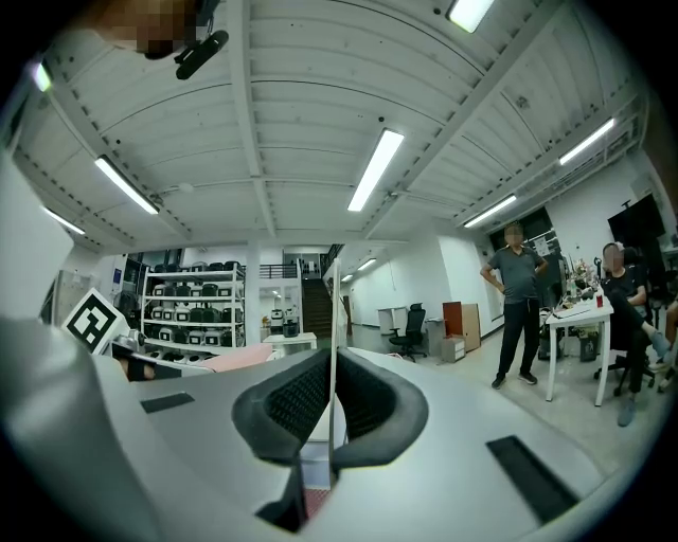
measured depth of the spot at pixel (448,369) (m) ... 1.89
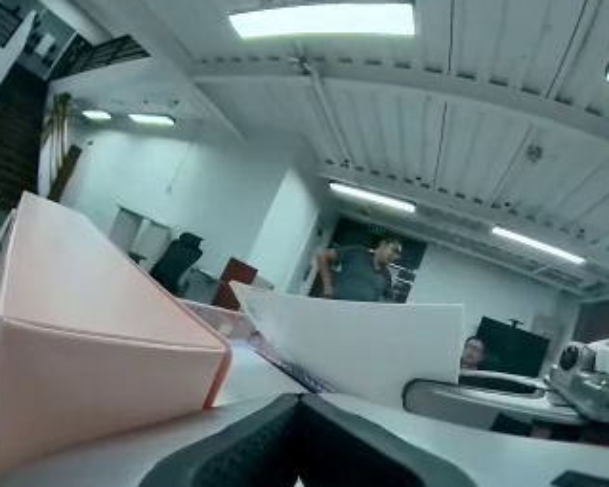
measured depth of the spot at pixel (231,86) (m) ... 3.12
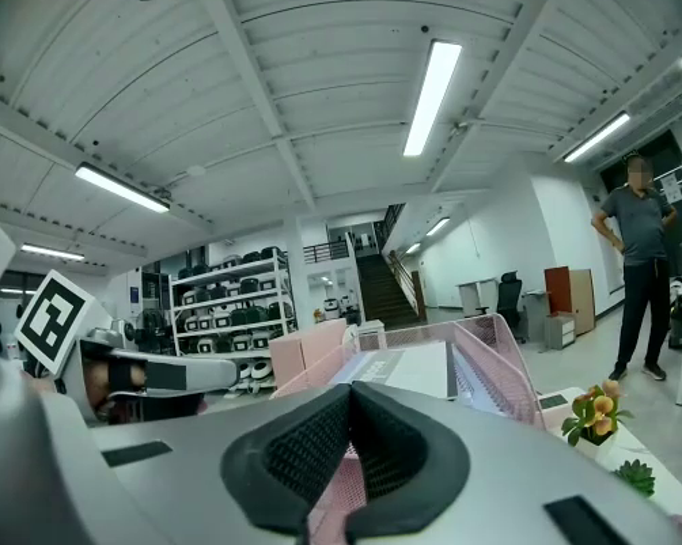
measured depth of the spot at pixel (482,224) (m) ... 3.43
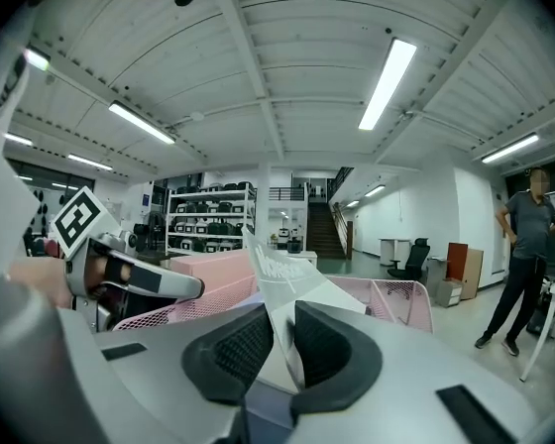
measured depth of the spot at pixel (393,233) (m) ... 3.46
